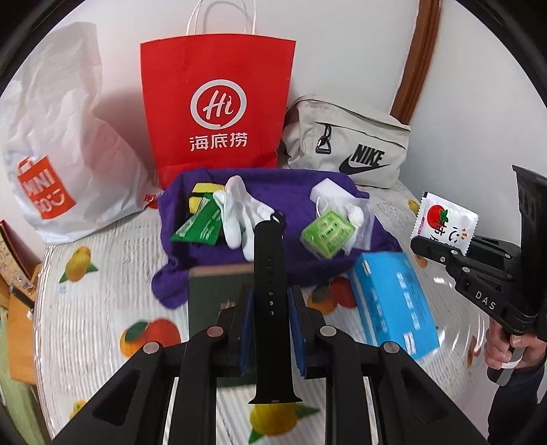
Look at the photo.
- What is the depth value of the spot at (281, 254)? I need it in centimetres. Tell me briefly.
- Estimated at 14.2 cm.
- Give me the range from the camera to the spot at (417, 220). I need it in centimetres. Tell me briefly.
- Roughly 16.5 cm.
- which is deeper the spot at (133, 320) or the spot at (280, 319)
Tell me briefly.
- It would be the spot at (133, 320).
- Does the spot at (123, 362) lie beyond 30 cm of the camera? Answer yes or no.
- no
- Give me the range from the camera to the spot at (211, 74). I need it in centimetres. Tell me briefly.
- Estimated at 21.9 cm.
